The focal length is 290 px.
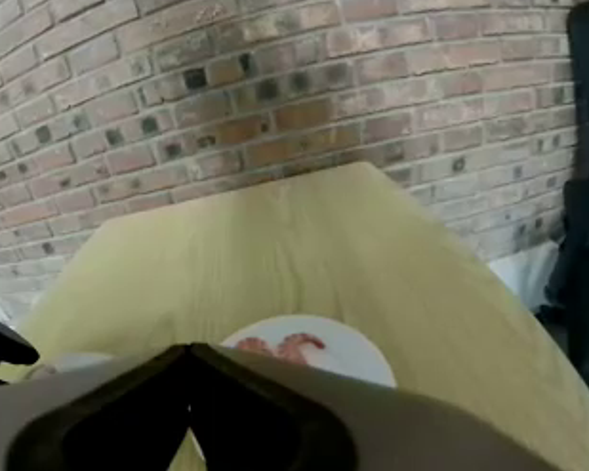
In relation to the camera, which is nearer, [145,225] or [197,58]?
[197,58]

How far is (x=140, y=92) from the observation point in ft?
1.517

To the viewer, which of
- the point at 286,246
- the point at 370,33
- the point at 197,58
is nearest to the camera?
the point at 286,246

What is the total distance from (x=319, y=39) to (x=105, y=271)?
0.568 metres

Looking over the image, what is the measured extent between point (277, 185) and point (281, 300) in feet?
1.045

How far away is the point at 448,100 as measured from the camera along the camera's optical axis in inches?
23.25

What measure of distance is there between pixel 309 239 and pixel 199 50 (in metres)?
0.395

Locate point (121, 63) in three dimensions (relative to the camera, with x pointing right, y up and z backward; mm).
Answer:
(-314, 337, -423)

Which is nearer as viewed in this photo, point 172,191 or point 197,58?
point 197,58

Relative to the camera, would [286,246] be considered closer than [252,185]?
Yes

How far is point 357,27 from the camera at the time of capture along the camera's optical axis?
0.485 meters

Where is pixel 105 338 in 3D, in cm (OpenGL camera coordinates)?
(-20.8, -12.8, -27.7)

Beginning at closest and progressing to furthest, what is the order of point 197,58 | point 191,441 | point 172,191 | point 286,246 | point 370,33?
point 191,441 → point 286,246 → point 197,58 → point 370,33 → point 172,191

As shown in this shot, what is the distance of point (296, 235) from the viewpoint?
0.419 metres

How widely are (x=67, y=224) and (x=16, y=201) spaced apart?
0.170 meters

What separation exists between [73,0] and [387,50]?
24.79 inches

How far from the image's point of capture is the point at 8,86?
1.206 ft

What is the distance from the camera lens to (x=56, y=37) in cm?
35.4

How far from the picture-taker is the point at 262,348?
0.252 meters

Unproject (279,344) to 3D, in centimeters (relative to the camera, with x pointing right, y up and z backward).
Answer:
(-1.0, -9.6, -25.5)

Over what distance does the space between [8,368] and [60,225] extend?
48.0 centimetres

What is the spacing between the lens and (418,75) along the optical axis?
1.814 feet

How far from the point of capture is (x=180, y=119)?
508mm
